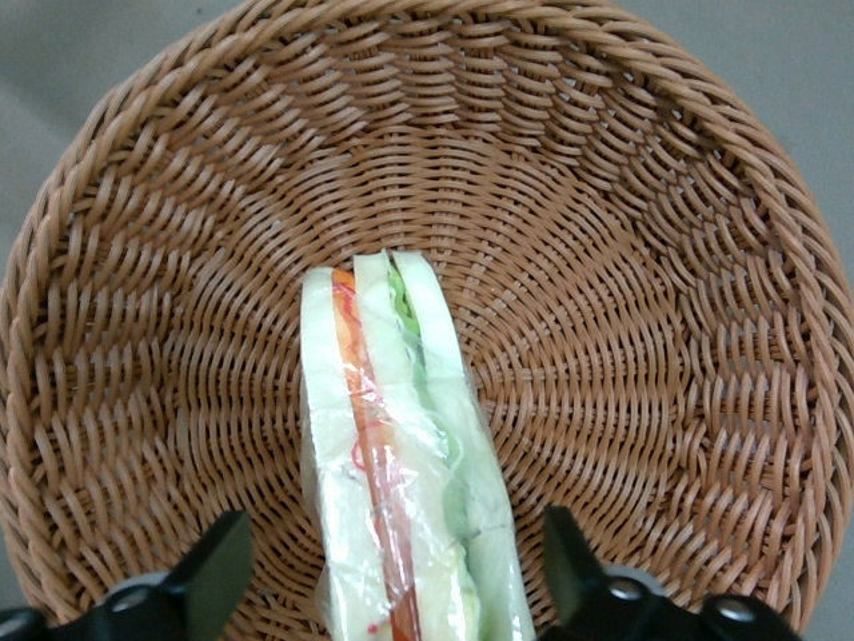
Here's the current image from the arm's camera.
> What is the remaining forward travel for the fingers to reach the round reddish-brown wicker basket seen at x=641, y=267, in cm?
about 6.2 cm
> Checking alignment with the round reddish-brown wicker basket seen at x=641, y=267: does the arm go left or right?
right
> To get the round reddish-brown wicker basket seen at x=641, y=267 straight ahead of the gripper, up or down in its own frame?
up
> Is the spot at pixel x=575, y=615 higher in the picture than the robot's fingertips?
no
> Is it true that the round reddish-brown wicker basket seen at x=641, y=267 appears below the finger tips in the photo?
no
